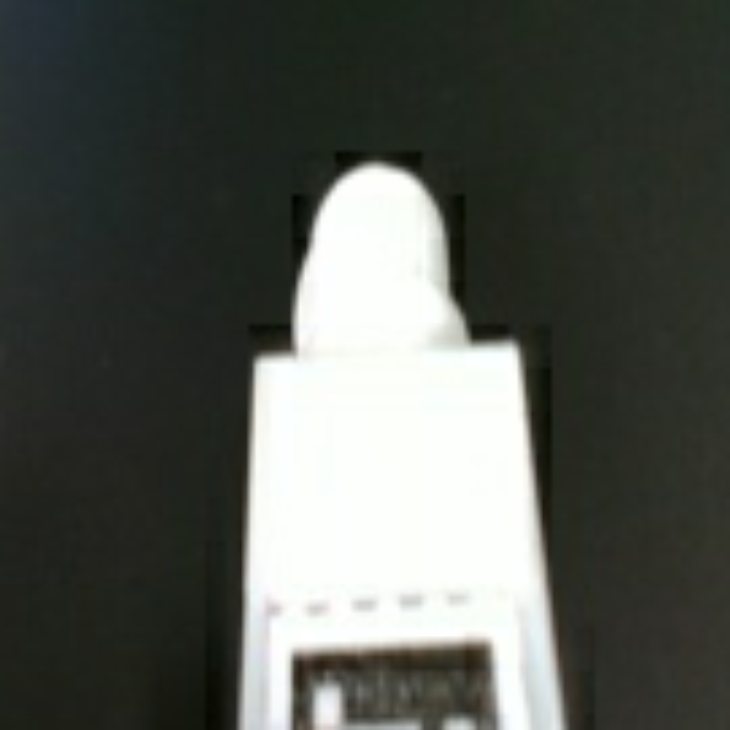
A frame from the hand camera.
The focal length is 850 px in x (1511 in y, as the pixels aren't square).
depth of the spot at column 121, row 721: 10.7 centimetres
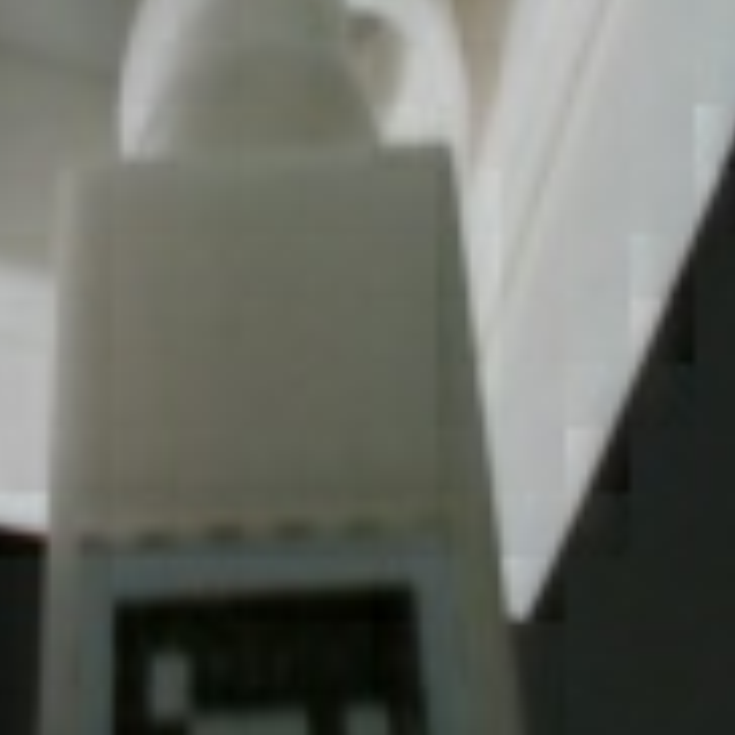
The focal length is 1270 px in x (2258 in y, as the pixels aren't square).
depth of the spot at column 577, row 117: 15.6 centimetres
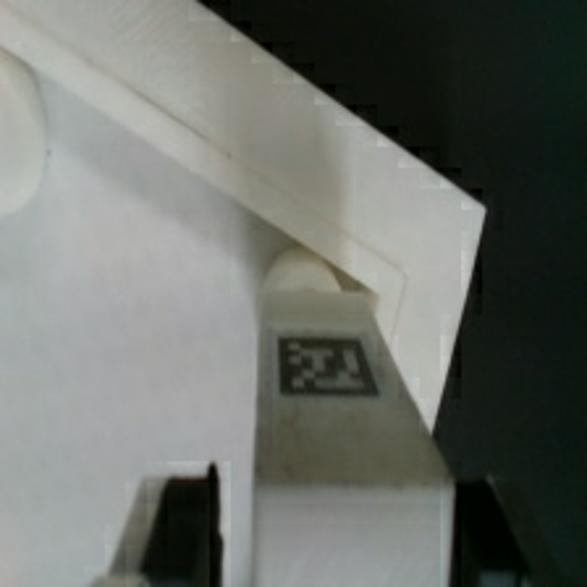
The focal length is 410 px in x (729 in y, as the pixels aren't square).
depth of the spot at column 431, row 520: 6.5 centimetres
